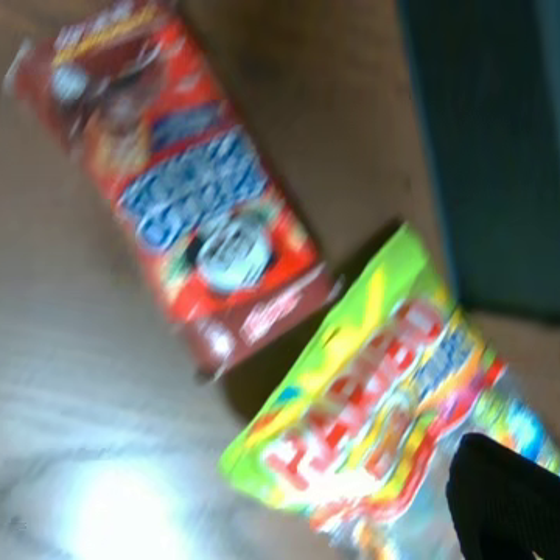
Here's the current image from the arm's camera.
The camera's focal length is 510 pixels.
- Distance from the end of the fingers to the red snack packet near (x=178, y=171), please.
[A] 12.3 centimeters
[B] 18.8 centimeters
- A
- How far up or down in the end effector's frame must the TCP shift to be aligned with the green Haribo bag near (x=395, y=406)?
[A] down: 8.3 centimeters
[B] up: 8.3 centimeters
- A
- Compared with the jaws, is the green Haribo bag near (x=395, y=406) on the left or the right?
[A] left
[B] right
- B
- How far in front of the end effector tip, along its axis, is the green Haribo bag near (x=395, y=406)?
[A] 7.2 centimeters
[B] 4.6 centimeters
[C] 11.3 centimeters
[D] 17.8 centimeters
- C
